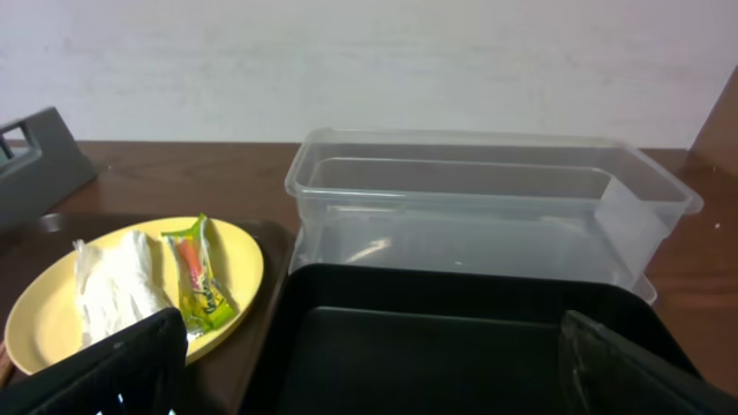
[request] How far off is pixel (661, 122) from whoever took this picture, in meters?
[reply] 0.600 meters.
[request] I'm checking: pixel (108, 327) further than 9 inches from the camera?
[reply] Yes.
